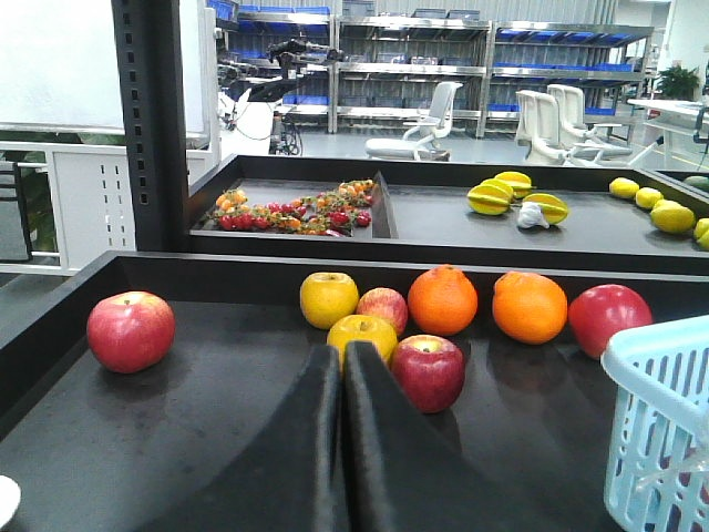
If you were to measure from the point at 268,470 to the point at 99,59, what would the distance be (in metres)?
1.66

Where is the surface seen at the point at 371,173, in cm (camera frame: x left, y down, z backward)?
(-8.2, -20.4, -154.2)

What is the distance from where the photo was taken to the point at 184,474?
19.47 inches

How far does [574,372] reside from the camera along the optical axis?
0.68m

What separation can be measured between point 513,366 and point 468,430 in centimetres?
15.3

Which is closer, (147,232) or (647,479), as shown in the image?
(647,479)

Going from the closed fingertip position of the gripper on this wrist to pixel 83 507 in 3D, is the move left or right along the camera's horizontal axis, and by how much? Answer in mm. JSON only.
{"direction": "left", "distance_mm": 213}

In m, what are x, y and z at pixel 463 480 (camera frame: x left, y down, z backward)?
(-0.015, 0.029, -0.068)

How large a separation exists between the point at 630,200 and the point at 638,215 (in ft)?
0.49

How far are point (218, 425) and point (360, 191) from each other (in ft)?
2.98

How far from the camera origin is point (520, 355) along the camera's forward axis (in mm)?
711

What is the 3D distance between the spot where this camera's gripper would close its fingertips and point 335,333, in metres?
0.51

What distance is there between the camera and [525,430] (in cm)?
56.8

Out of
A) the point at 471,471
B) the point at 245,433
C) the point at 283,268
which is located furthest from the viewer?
the point at 283,268

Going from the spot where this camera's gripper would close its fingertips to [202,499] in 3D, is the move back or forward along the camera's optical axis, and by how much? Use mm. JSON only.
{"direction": "back", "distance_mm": 56}

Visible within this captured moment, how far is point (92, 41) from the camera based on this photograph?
149.0 centimetres

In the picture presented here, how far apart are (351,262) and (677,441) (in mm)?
504

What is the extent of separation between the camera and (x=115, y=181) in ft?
4.91

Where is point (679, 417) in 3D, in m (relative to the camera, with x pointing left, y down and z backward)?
(-0.217, 0.111, -0.356)

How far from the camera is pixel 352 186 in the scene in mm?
1415

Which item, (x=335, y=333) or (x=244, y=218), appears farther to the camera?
(x=244, y=218)

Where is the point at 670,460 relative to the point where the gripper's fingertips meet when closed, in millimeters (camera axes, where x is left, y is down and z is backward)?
(-224, 117, -257)

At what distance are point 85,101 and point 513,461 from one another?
1475 millimetres

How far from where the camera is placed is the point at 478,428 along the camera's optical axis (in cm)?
56.9

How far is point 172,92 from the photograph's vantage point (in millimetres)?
783

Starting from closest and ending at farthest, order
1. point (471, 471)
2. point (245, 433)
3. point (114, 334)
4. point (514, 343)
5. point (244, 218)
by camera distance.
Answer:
point (471, 471)
point (245, 433)
point (114, 334)
point (514, 343)
point (244, 218)

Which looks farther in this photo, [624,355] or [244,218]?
[244,218]
